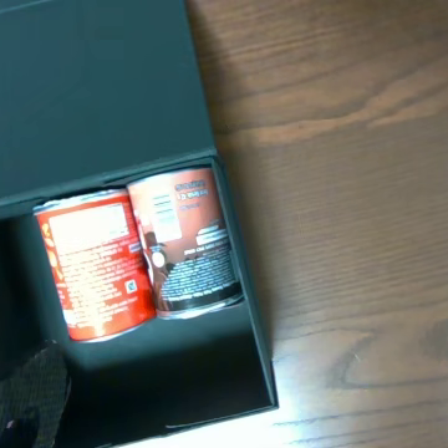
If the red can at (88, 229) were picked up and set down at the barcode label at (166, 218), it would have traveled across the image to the right.
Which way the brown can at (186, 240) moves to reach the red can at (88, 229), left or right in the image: left.
